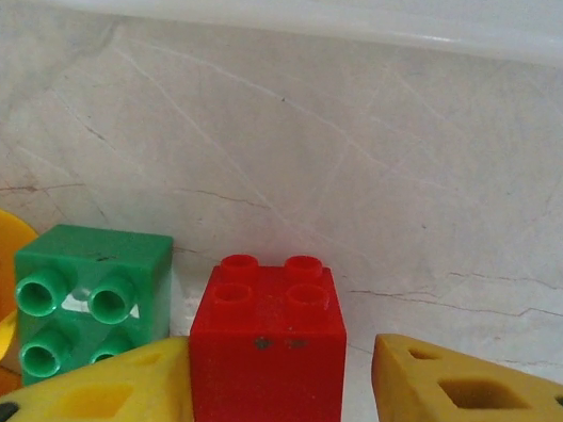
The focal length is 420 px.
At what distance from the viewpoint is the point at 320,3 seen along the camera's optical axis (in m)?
0.094

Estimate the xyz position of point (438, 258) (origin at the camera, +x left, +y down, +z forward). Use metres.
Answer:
(-0.042, 0.013, 0.113)

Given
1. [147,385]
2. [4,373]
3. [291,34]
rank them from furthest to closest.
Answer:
[4,373]
[291,34]
[147,385]

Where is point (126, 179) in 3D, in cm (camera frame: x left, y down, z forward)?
(4.0, -0.8, 10.7)

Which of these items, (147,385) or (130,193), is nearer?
(147,385)

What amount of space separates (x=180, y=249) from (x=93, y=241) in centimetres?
2.2

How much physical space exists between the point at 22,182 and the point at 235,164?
0.056m

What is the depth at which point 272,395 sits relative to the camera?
0.271 ft

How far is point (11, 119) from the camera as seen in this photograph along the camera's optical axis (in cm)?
10.3

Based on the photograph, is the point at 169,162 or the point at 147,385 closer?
the point at 147,385

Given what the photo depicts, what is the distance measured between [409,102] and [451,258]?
43 millimetres

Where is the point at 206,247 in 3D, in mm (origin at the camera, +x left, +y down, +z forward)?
(20, 10, 112)

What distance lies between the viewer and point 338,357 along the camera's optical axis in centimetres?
8.1

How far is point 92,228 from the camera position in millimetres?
110

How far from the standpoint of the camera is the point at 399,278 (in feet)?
0.376

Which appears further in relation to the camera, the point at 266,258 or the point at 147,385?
the point at 266,258

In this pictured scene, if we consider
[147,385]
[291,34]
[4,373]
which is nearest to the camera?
[147,385]

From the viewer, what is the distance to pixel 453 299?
0.117 m

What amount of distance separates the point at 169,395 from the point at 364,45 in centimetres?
8.4

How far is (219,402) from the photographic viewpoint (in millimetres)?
83

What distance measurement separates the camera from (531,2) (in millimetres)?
94

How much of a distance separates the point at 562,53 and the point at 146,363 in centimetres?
11.4

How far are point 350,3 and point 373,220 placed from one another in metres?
0.053
